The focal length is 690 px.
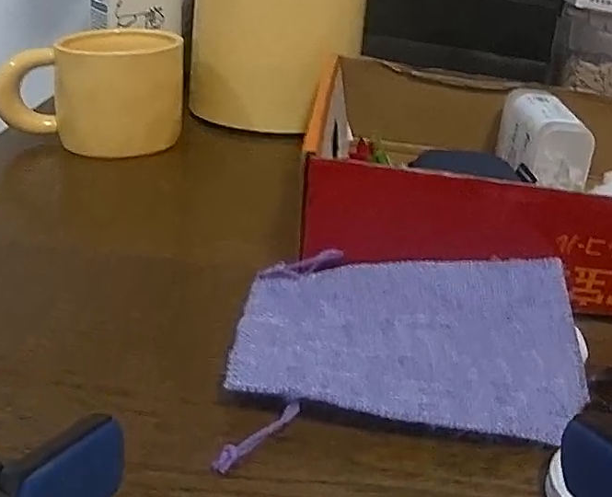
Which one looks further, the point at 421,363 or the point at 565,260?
the point at 565,260

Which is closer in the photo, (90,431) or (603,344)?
(90,431)

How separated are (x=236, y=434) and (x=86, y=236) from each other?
0.571ft

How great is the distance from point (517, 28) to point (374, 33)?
0.454ft

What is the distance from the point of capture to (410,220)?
301 millimetres

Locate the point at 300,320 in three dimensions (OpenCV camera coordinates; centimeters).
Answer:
(-0.2, 2.9, 27.5)

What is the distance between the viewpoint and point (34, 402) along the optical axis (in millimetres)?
247

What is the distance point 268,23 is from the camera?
19.32 inches

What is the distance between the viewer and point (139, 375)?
0.267 metres

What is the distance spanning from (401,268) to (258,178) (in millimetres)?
176

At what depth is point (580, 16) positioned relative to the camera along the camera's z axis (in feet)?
1.910

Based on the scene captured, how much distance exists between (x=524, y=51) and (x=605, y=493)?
579 mm

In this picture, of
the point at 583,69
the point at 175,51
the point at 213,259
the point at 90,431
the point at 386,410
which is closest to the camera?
the point at 90,431

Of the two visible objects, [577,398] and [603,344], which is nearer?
[577,398]

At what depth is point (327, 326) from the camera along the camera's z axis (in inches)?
10.77

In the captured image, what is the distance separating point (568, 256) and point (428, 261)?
6.6 cm

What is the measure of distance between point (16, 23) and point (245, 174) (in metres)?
0.497

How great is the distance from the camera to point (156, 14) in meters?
0.588

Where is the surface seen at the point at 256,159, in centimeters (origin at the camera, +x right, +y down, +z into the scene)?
(-3.5, -6.3, 48.4)

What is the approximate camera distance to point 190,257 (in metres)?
0.354

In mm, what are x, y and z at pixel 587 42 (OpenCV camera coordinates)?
(269, -200, 602)

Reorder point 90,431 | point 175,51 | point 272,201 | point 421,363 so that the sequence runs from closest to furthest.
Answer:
point 90,431 < point 421,363 < point 272,201 < point 175,51

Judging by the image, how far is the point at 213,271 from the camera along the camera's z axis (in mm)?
343
